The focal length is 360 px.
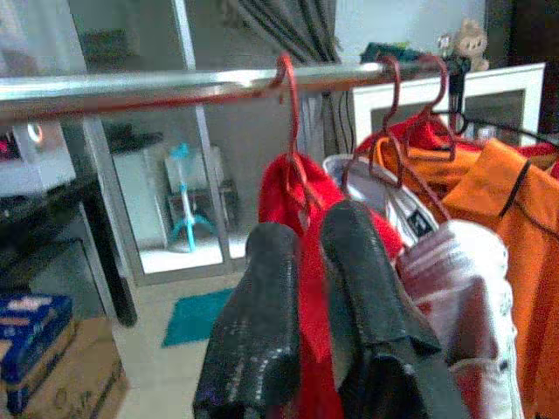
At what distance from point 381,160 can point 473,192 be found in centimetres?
11.4

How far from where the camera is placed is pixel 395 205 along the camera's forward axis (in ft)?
1.369

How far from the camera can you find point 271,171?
1.056 ft

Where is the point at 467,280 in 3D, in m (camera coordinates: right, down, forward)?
(0.139, 0.052, 0.264)

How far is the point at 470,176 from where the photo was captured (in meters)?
0.389

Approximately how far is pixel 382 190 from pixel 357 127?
2.883 ft

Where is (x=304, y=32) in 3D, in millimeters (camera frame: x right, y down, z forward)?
(87, -646, 1287)

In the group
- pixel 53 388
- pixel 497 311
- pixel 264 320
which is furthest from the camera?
pixel 53 388

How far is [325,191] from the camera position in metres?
0.295

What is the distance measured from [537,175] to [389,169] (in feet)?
0.501

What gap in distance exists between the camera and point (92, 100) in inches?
6.65

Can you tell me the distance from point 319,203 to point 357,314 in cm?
21.0

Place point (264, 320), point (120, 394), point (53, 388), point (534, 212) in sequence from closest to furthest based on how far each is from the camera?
point (264, 320) → point (534, 212) → point (53, 388) → point (120, 394)

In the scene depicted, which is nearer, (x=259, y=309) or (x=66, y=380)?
(x=259, y=309)

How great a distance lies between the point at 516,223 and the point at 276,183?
0.256 meters

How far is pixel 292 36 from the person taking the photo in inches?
50.90

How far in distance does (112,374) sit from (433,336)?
1246 mm

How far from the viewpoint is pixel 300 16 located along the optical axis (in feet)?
4.172

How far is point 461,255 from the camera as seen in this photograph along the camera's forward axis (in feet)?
0.889

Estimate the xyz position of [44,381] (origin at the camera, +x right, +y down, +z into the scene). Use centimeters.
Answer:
(-55.5, 40.2, 84.1)

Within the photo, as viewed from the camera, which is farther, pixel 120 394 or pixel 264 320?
pixel 120 394

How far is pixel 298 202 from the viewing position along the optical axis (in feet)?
0.959

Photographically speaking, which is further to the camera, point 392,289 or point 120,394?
point 120,394
